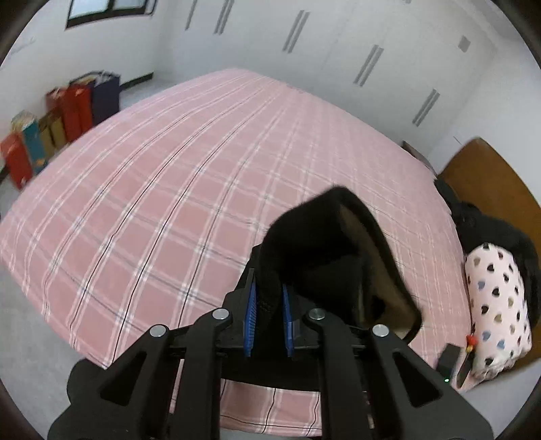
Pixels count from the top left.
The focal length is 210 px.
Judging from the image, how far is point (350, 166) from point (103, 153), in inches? Best guess: 34.1in.
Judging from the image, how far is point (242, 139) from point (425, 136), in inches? Best guess: 99.2in.
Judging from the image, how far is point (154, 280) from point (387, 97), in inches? Best guess: 100.7in.
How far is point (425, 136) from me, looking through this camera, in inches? Somewhere near 75.0in.
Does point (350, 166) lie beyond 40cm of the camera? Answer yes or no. Yes.
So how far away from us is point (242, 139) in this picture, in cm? It's about 63.1cm away.
